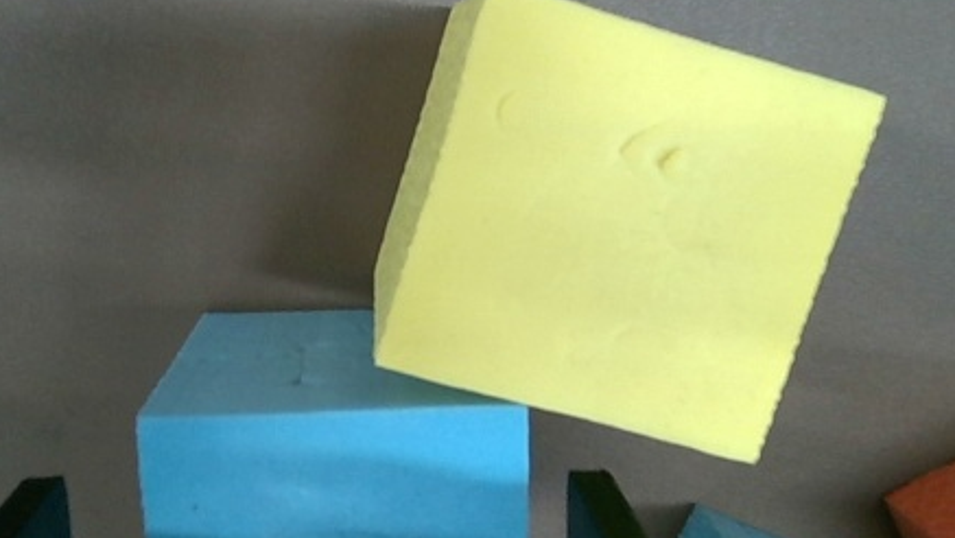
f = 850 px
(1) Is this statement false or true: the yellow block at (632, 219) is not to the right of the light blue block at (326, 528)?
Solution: False
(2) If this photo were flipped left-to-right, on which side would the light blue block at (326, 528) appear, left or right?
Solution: Right
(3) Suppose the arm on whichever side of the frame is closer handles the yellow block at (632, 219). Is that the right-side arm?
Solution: Yes
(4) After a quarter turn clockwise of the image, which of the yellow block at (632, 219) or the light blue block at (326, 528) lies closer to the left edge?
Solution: The light blue block
